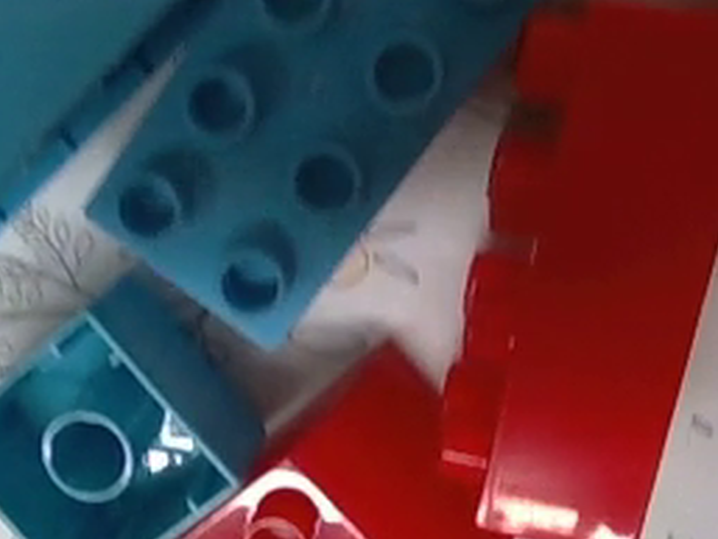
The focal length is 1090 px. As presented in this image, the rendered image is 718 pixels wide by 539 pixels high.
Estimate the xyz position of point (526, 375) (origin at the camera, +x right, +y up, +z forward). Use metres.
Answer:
(0.019, -0.012, 0.130)

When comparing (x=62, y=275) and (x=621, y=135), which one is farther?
(x=62, y=275)

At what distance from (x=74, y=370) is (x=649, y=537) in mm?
87

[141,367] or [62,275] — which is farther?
[62,275]

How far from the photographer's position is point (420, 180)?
6.10 inches

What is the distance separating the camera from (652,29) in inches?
4.73

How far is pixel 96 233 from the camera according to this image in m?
0.16

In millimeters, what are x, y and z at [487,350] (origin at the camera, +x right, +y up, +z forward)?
(15, -10, 135)

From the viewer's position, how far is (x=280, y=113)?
133 mm

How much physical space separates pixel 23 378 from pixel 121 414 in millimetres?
15

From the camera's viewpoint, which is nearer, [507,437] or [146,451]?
[507,437]

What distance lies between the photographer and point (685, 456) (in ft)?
0.53

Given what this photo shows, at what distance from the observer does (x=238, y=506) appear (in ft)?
0.49

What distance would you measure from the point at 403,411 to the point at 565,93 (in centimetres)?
5.3

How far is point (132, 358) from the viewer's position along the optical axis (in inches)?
5.53

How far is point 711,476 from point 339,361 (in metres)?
0.06

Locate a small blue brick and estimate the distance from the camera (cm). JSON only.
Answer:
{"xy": [90, 451], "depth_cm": 15.0}

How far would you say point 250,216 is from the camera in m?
0.14
